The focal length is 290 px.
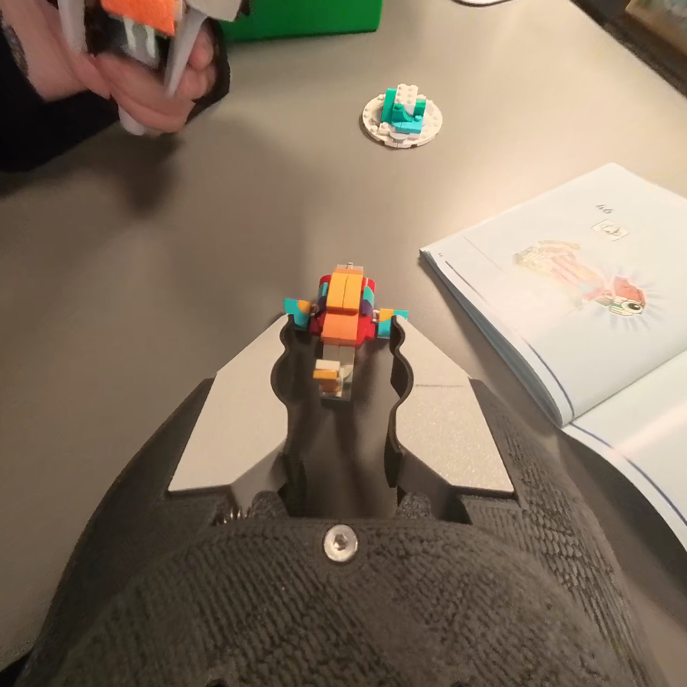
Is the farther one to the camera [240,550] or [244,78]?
[244,78]

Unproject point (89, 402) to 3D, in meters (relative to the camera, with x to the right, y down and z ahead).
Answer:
(-0.135, 0.031, 0.153)

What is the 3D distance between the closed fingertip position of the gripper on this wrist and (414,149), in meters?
0.17

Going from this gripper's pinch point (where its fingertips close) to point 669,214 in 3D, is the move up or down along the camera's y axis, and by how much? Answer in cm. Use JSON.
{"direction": "up", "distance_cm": 7.0}

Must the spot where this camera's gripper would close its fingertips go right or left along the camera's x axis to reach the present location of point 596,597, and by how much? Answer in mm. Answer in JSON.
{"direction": "right", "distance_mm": 41}

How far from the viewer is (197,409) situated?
0.269 feet

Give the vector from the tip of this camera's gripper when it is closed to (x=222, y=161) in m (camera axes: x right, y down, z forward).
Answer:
(-0.093, -0.126, 0.067)

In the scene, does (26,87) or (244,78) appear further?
(244,78)

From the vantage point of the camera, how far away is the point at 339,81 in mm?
257

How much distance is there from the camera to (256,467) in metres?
0.07

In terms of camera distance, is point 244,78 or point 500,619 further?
point 244,78

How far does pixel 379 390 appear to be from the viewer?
155 mm

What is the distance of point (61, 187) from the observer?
211 millimetres

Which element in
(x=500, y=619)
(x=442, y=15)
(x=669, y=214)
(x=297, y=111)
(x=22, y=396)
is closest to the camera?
(x=500, y=619)

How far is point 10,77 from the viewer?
0.18 meters

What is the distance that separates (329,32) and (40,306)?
1.136ft

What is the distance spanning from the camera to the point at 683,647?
0.376ft

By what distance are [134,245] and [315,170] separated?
0.449ft

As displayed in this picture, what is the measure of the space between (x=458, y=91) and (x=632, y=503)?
0.32m

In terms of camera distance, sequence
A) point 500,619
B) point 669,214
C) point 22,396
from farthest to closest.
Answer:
point 669,214
point 22,396
point 500,619

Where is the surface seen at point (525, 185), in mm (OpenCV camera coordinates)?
(132, -115, 209)

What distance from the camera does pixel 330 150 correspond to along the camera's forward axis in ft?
0.74

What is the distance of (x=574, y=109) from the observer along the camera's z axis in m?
0.24

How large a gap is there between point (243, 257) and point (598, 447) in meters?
0.22

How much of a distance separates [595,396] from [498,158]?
0.18 m

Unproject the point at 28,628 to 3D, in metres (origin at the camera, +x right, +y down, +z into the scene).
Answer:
(-0.130, 0.117, 0.119)

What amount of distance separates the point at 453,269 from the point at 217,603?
180mm
